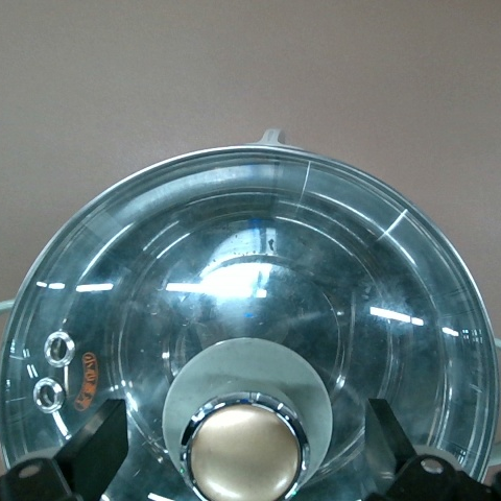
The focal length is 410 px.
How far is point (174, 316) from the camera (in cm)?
21.2
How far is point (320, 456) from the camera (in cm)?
16.1
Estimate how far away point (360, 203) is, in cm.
19.2
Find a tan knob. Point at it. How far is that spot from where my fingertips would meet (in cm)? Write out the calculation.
Where the fingertips would meet: pixel (247, 408), depth ≈ 16.4 cm
Tan knob: pixel (244, 450), depth ≈ 13.8 cm
Forward = object depth − fingertip depth = 13.8 − 16.4 = -2.6 cm
Right of the fingertips ≈ 0.1 cm
Down from the fingertips ≈ 0.5 cm
Distance = √(forward² + right² + down²) = √((-2.6)² + 0.1² + 0.5²) = 2.6 cm
